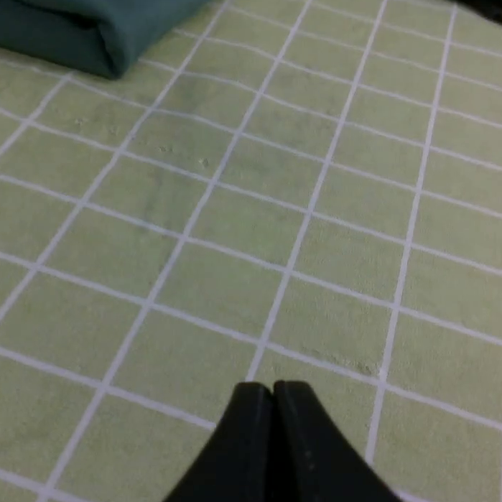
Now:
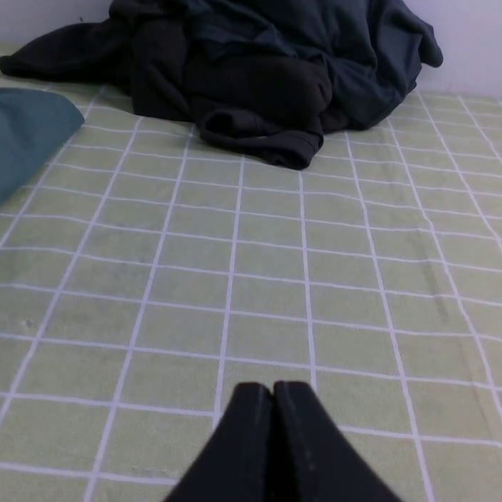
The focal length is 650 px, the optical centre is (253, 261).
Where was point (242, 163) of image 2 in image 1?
[453, 12]
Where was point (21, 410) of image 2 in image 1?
[193, 256]
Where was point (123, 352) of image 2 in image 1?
[300, 215]
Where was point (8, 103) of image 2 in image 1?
out of view
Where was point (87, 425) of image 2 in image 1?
[259, 288]
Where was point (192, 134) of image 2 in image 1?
out of view
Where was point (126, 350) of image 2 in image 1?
[303, 214]
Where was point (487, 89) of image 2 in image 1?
out of view
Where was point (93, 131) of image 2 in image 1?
out of view
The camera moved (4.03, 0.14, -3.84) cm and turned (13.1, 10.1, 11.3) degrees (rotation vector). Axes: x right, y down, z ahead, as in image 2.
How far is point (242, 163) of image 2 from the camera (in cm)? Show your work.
Match in image 1: (453, 12)
Lens distortion: small
Without the rotation = (453, 12) rotated by (-13.1, -10.1, -11.3) degrees = (291, 156)
Parallax in x = 291 - 242 = 49 px
Pixels from centre = 291 - 253 = 38 px
Depth = (focal length * move right - pixels from centre * move ahead) / parallax = (650 * 4.03 - 38 * (-3.84)) / 49 = (2619.5 - (-145.92)) / 49 = 2765.42 / 49 = 56.4 cm
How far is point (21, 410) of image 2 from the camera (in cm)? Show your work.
Match in image 1: (193, 256)
Lens distortion: small
Without the rotation = (193, 256) rotated by (-13.1, -10.1, -11.3) degrees = (87, 433)
Parallax in x = 87 - 21 = 66 px
Pixels from centre = 87 - 253 = -166 px
Depth = (focal length * move right - pixels from centre * move ahead) / parallax = (650 * 4.03 - (-166) * (-3.84)) / 66 = (2619.5 - 637.44) / 66 = 1982.06 / 66 = 30.0 cm
